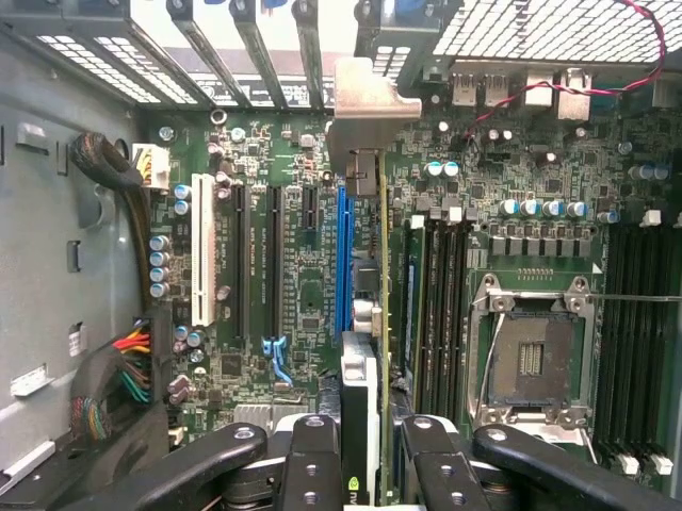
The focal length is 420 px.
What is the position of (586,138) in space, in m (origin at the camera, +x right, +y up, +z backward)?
(0.146, 0.072, -0.247)

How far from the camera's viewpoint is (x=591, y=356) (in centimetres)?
25.7

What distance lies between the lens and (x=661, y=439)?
258 mm

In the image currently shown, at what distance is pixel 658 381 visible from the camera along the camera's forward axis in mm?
256

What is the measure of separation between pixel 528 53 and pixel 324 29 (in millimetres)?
115

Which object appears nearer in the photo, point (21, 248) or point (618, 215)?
point (21, 248)

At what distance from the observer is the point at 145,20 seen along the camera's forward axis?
14.1cm

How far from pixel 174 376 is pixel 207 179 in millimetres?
120

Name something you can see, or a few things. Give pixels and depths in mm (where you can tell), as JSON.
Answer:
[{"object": "green motherboard", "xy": [302, 309], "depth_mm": 252}, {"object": "open CPU socket", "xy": [533, 351], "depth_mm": 255}, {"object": "gpu", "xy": [371, 362]}]

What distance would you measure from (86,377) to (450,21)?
0.216 metres

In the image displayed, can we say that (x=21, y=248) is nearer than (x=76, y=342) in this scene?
Yes

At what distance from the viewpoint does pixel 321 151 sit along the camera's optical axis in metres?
0.246

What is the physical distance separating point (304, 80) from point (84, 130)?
0.105m

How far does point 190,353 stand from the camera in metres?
0.252

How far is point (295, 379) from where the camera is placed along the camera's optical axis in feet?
0.839

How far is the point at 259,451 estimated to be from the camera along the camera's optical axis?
9.4cm

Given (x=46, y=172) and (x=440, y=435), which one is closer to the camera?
(x=440, y=435)

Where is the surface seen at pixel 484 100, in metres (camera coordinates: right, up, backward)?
(0.081, 0.090, -0.235)
